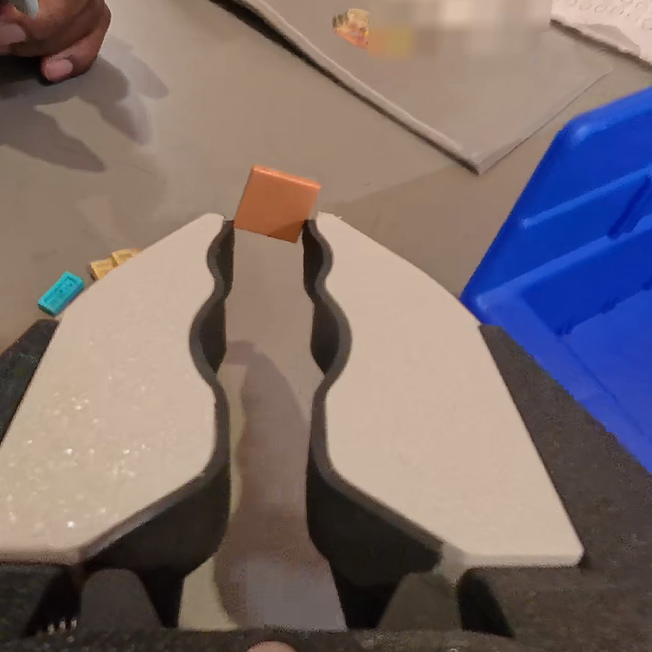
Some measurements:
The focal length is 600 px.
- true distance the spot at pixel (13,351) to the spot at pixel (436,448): 6.1cm.
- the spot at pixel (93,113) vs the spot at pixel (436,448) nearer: The spot at pixel (436,448).
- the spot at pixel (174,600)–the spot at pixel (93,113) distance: 21.0cm.
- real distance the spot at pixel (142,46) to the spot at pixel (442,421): 28.7cm.
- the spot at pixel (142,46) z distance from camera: 29.4cm.
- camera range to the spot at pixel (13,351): 8.5cm.
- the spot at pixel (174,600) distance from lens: 16.6cm.
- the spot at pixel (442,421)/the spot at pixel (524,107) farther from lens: The spot at pixel (524,107).
